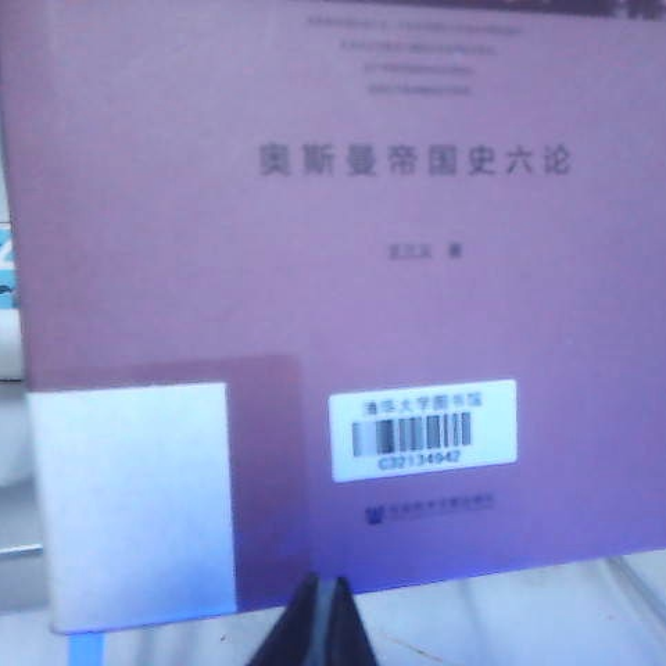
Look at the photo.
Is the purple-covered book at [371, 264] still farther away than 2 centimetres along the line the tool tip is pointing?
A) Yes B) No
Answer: A)
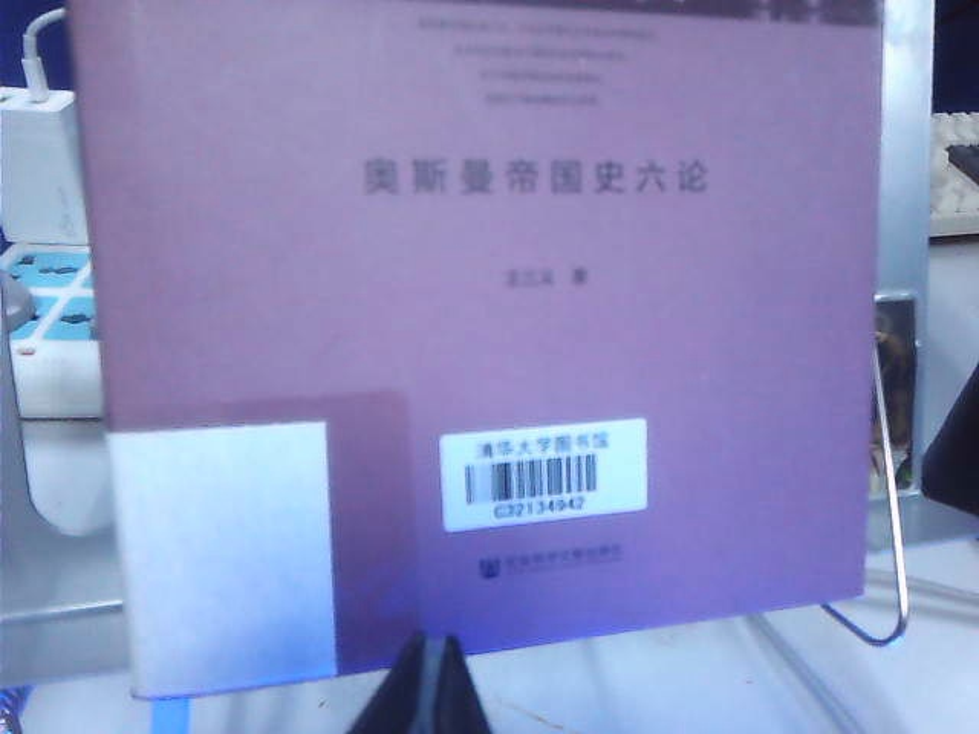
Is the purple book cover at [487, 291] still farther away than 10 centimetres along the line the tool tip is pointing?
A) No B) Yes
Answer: A)
